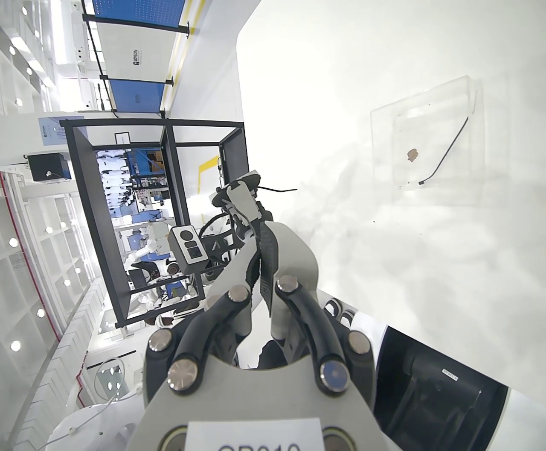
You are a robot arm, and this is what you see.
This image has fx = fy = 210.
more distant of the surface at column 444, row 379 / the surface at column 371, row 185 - The surface at column 444, row 379
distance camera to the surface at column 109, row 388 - 133.9 in
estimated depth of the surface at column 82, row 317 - 144.7 in
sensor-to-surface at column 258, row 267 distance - 4.4 in
